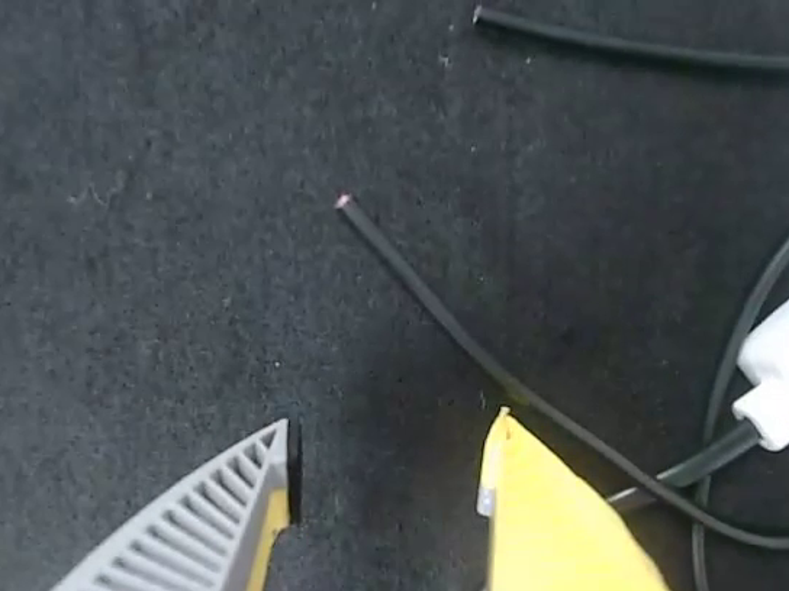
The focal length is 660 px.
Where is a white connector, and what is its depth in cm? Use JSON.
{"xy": [782, 370], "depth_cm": 12.8}
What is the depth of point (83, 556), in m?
0.152
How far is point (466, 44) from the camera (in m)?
0.143
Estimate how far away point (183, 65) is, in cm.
14.7
